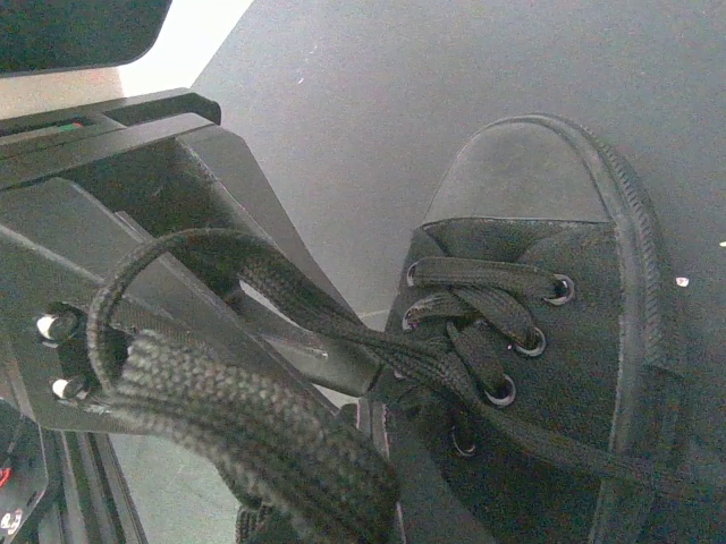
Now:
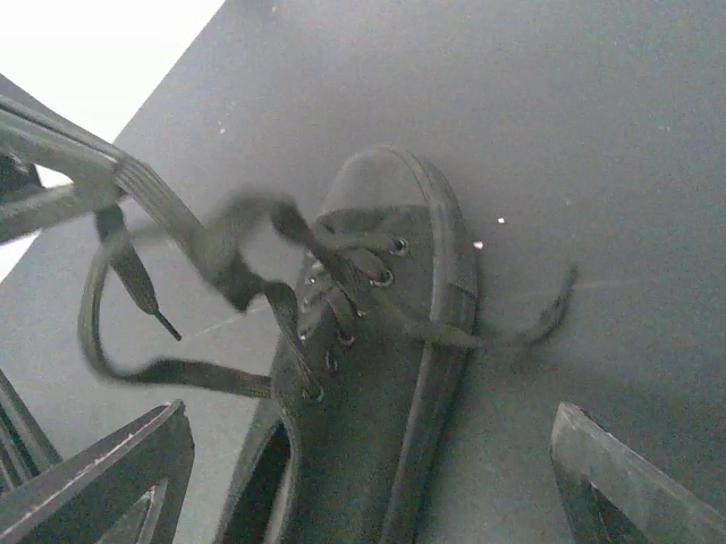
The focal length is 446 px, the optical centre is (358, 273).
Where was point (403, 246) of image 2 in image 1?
[566, 290]
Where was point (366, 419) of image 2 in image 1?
out of view
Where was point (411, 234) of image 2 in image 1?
[580, 270]
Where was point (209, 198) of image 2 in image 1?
[284, 168]
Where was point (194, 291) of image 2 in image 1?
hidden
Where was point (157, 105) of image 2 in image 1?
[234, 52]
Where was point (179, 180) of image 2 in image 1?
[253, 142]
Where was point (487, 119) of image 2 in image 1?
[693, 67]
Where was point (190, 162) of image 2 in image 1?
[265, 121]
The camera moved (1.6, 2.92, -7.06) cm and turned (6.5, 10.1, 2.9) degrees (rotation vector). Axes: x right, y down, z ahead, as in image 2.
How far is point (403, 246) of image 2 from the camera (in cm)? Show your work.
Same point in image 1: (566, 290)
Lens distortion: small
With the camera's turn undone = (566, 290) rotated by (-6.5, -10.1, -2.9) degrees = (480, 330)
Shift in y = 330 - 246 = 84 px
Pixels from centre = 330 - 273 = 57 px
Depth = (focal length × move down - pixels from centre × move ahead) / shift = (446 × 2.92 - 57 × (-7.06)) / 84 = (1302.32 - (-402.42)) / 84 = 1704.74 / 84 = 20.3 cm
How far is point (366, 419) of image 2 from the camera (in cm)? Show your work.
Same point in image 1: out of view, so can't triangulate
Estimated depth ≈ 16.7 cm
